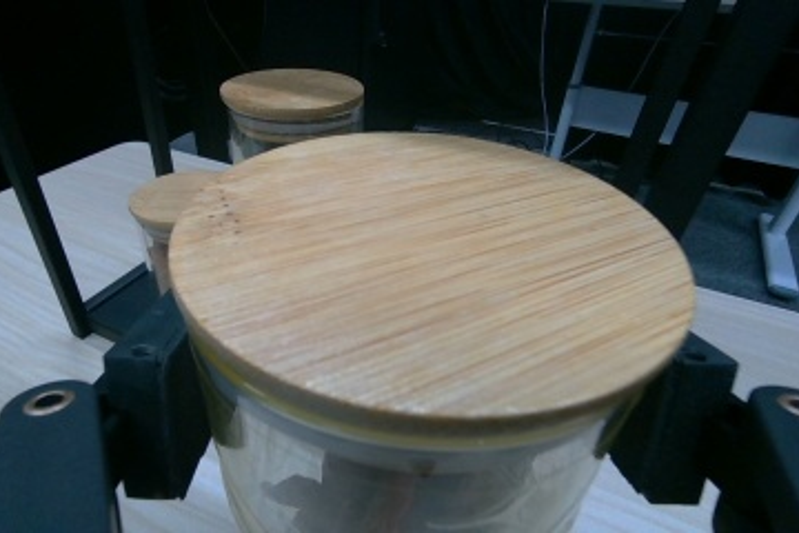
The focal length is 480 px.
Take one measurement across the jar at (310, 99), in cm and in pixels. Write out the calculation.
Real size ≈ 6.4 cm
Opposite edges: (230, 120), (363, 86)
Size in the image = √((363 − 230)² + (120 − 86)²) = 137 px
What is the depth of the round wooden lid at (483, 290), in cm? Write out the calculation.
Real size ≈ 6.6 cm
Opposite edges: (173, 282), (694, 296)
Size in the image = √((694 − 173)² + (296 − 282)²) = 521 px
Distance = focal length × real size ÷ size in the image = 480 × 6.6 ÷ 521 = 6.1 cm
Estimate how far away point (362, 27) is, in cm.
151.1
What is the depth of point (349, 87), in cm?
22.5
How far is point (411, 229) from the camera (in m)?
0.071
